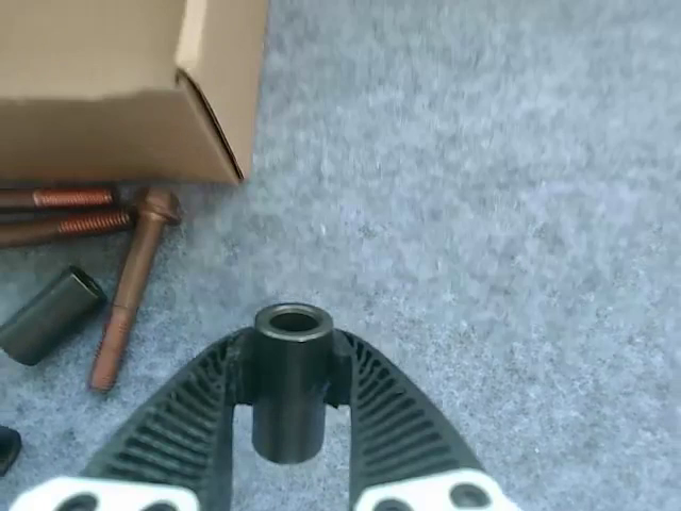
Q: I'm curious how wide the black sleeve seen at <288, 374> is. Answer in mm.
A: 19 millimetres
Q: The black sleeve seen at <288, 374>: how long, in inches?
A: 1.5 inches
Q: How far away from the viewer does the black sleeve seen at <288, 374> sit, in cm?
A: 11.0 centimetres
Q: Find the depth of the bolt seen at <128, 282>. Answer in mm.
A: 173 millimetres
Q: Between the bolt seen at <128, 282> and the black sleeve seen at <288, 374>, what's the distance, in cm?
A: 9.0 centimetres
